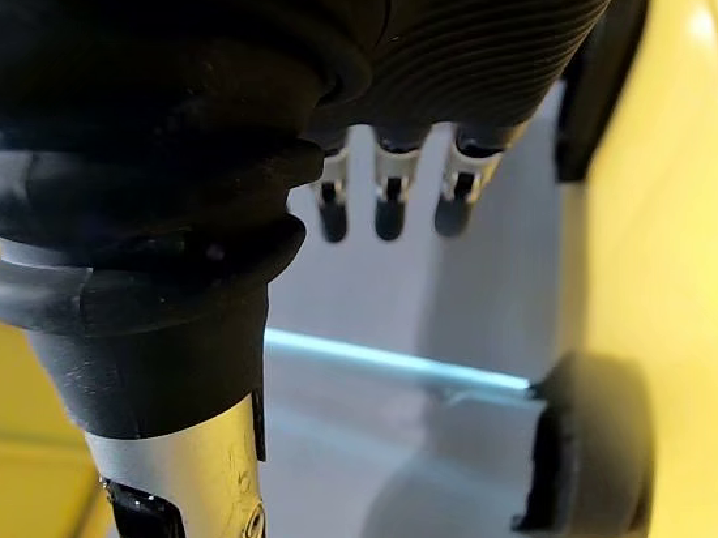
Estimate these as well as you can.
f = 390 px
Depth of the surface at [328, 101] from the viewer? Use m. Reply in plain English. Seen from the camera, the surface at [328, 101] lies at a depth of 0.083 metres.
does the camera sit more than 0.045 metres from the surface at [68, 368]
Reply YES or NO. YES
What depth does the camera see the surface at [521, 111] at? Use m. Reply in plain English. From the lens, the surface at [521, 111] is about 0.110 metres away.
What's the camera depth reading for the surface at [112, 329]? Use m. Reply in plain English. The surface at [112, 329] sits 0.059 metres from the camera.
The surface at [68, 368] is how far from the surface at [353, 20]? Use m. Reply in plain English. A straight line from the surface at [353, 20] to the surface at [68, 368] would be 0.074 metres long.
